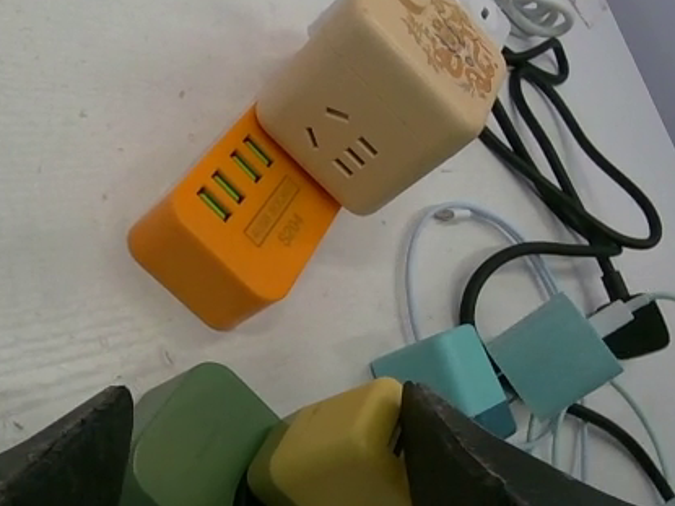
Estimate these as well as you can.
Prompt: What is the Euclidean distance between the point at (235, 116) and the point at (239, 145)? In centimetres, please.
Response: 5.3

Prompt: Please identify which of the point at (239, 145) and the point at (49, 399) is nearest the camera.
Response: point at (49, 399)

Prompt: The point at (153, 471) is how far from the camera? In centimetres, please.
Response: 15.1

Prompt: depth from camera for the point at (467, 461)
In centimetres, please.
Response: 9.7

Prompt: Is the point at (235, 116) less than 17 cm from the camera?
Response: nope

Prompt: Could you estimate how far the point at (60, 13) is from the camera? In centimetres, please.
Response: 22.4

